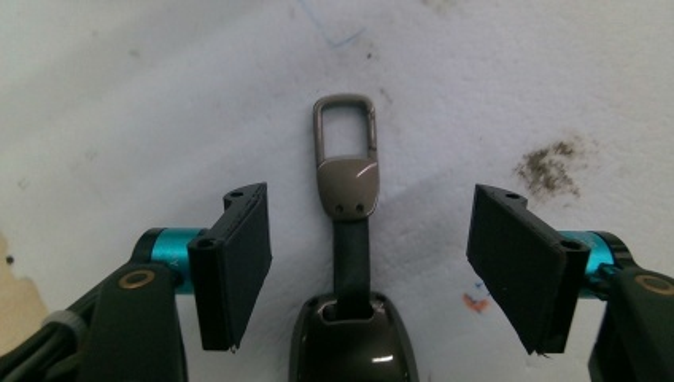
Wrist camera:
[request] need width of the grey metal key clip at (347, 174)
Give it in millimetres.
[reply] 20
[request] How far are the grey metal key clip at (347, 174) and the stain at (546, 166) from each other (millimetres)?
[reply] 73
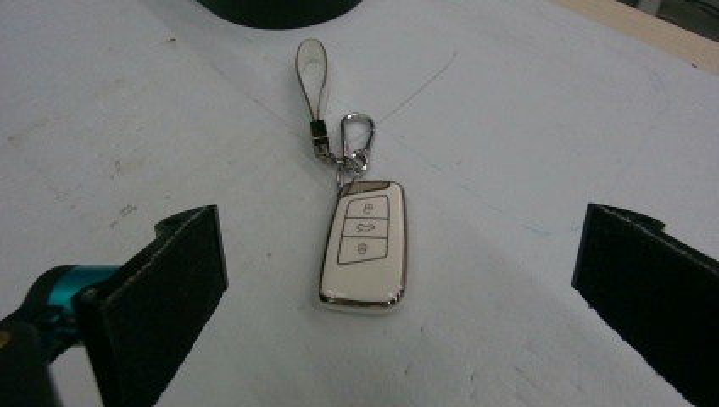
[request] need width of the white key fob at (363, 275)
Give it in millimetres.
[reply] 36
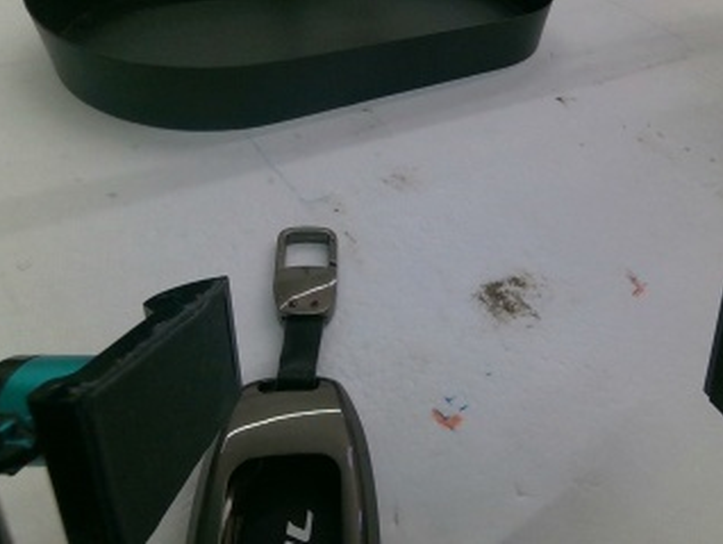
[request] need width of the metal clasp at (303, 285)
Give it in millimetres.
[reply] 20
